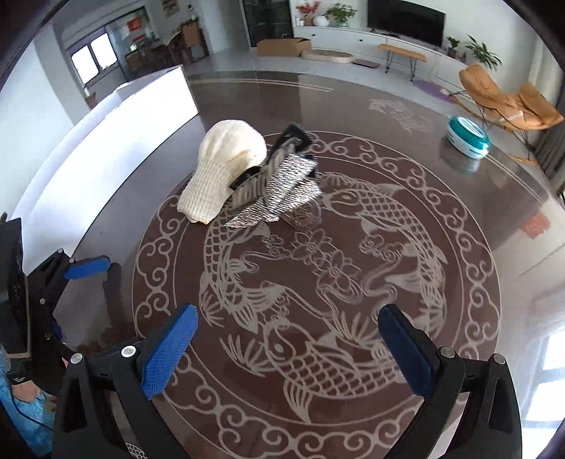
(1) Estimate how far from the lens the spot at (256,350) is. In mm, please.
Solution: roughly 140 mm
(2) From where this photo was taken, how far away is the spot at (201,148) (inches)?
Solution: roughly 7.3 in
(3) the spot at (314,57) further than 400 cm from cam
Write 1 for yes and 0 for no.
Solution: 0
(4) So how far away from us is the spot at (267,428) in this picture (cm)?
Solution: roughly 11.0 cm
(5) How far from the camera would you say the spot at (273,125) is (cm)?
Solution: roughly 26.2 cm
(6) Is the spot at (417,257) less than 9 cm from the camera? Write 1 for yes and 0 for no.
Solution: 0
